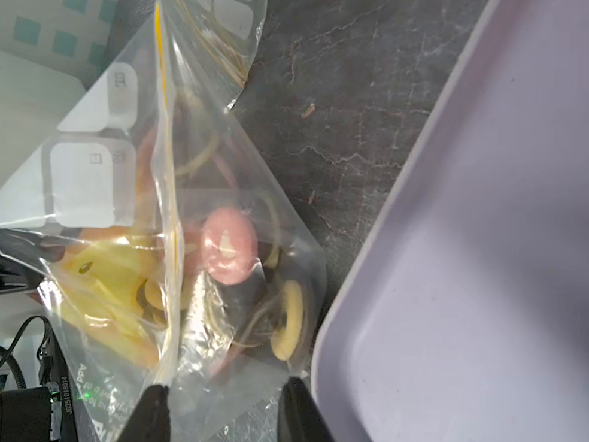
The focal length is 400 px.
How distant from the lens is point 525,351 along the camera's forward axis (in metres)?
0.13

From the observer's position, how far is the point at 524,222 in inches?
5.12

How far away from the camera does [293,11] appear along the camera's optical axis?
21.2 cm

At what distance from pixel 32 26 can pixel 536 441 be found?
24.22 inches

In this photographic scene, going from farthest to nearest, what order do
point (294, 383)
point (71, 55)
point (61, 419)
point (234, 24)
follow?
point (71, 55) > point (61, 419) > point (234, 24) > point (294, 383)

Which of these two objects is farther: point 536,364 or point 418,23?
point 418,23

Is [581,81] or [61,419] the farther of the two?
[61,419]

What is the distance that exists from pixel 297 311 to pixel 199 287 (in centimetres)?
4.4

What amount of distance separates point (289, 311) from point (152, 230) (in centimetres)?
6.3

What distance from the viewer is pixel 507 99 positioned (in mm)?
135

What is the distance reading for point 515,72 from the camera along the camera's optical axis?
0.13 metres

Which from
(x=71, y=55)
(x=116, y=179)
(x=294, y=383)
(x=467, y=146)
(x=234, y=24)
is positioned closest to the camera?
(x=294, y=383)

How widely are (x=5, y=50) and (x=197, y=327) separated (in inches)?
21.30

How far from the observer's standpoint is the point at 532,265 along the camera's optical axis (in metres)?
0.13

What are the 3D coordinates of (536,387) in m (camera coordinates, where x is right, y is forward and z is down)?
(0.062, 0.126, 0.041)

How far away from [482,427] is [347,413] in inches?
1.84

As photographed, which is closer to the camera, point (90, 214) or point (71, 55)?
point (90, 214)

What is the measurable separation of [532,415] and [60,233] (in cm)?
14.3

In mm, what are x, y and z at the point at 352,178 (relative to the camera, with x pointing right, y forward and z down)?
(22, 177, -17)

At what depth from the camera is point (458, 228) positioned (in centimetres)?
14.3

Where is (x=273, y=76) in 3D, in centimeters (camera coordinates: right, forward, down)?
(-1.3, 22.0, -7.5)

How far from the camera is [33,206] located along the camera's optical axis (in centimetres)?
11.2

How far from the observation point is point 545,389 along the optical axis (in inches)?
4.92
